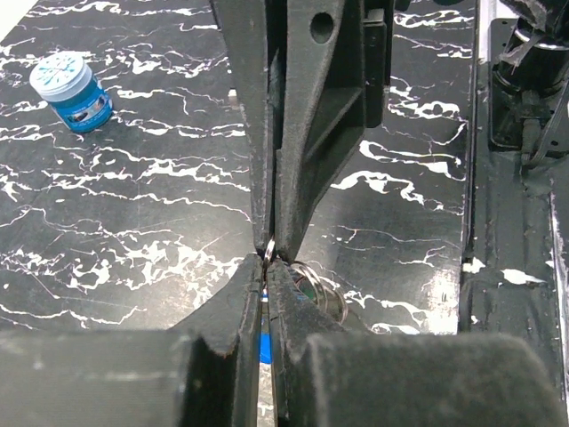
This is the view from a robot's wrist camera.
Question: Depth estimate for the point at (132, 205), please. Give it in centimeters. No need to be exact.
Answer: The depth is 40 centimeters.

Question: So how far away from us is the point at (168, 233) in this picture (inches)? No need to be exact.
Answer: Looks like 15 inches.

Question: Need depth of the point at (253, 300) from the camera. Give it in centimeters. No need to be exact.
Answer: I'd estimate 10 centimeters.

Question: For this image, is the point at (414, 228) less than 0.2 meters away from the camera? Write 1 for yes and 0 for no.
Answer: 0

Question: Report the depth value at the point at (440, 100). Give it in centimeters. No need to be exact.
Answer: The camera is 42 centimeters from the point at (440, 100).

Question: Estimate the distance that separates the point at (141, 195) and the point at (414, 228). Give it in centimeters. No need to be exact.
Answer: Best guess: 28 centimeters.

